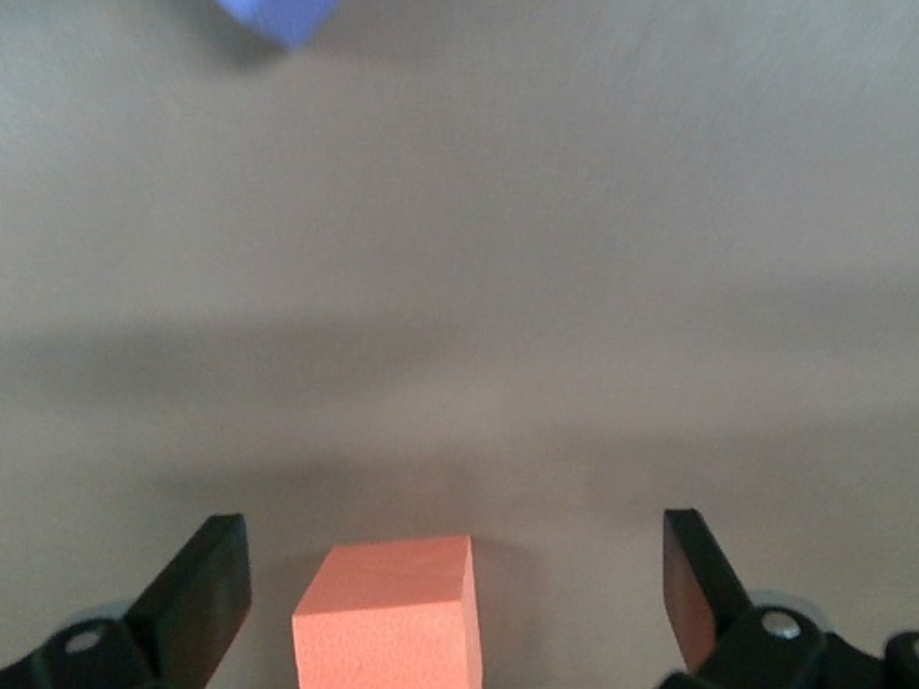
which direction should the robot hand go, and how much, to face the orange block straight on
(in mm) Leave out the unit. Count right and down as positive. [-26, 56]
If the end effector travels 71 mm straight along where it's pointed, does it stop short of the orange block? No
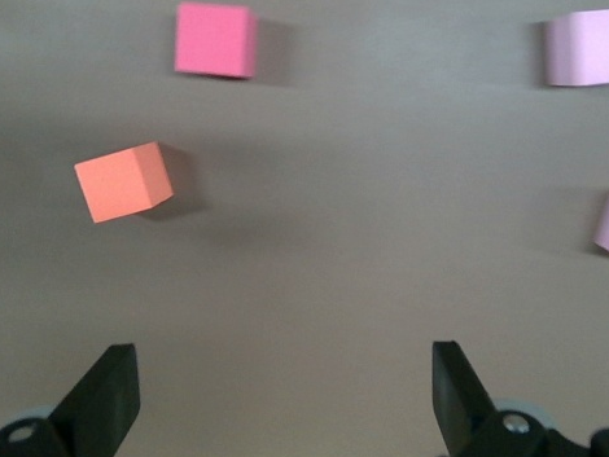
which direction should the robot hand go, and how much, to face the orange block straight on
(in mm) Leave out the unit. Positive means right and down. [-165, -10]
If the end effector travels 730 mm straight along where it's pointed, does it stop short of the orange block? No
